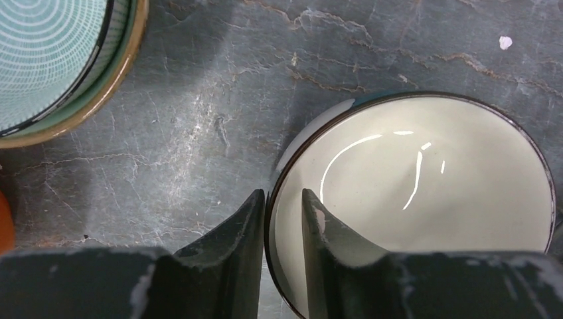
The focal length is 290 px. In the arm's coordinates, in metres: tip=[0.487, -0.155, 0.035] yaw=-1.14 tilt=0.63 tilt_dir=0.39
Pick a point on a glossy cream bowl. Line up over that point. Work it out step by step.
Glossy cream bowl: at (425, 199)
Going straight down, the gripper lands at: (282, 196)
Error right in the image ≈ 0.077 m
Error up in the image ≈ -0.005 m
Image right, in the arm's axes = (cos(yaw), sin(yaw)) = (cos(-1.14), sin(-1.14)) = (0.418, -0.909)
Image up, in the arm's axes = (-sin(yaw), cos(yaw)) = (0.909, 0.418)
Move = error right * image right + error up * image up = 0.077 * (0.418, -0.909) + (-0.005) * (0.909, 0.418) = (0.028, -0.072) m
New position = tip + move = (0.487, -0.155) + (0.028, -0.072) = (0.515, -0.227) m
Length of the move = sqrt(0.028^2 + (-0.072)^2) = 0.077 m
Lined up already (within 0.02 m)? 0.077 >= 0.02, so no
